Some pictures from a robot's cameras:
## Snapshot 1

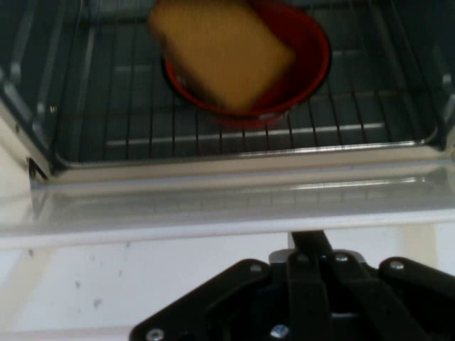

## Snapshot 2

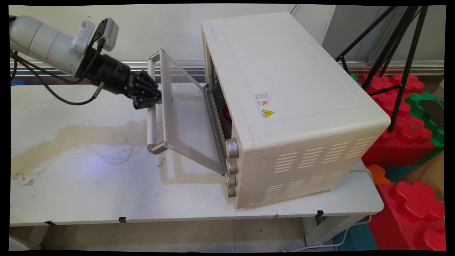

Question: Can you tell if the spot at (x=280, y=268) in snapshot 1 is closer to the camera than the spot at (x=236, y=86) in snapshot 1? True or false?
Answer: true

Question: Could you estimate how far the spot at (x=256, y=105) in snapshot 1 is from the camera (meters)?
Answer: Around 0.376 meters.

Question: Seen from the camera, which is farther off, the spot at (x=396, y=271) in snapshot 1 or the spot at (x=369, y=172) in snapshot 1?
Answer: The spot at (x=369, y=172) in snapshot 1, I'd say.

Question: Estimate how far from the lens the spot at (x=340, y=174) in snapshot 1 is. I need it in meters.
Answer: Somewhere near 0.387 meters.

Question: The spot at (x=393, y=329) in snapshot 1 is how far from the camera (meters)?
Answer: Its depth is about 0.095 meters.

